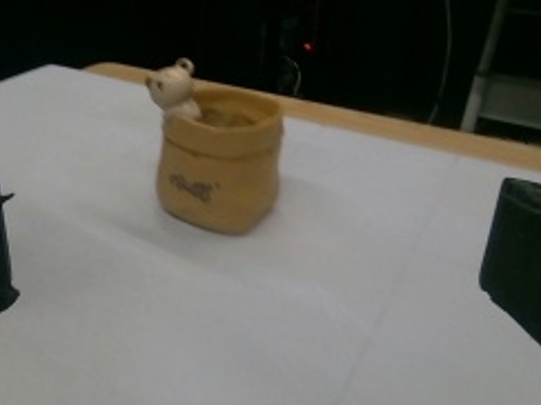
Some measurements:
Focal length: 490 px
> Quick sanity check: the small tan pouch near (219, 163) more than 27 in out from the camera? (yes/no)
no
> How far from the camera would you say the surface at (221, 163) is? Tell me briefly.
Roughly 11.5 in.
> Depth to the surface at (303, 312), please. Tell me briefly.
I'd say 10.5 in.
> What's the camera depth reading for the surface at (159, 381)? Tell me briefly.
Its depth is about 8.8 in.
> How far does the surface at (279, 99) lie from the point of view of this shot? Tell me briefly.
Looks like 23.0 in.
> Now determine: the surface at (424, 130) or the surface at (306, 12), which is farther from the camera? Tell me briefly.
My answer is the surface at (306, 12).
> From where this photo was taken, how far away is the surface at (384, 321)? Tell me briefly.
I'd estimate 10.4 in.
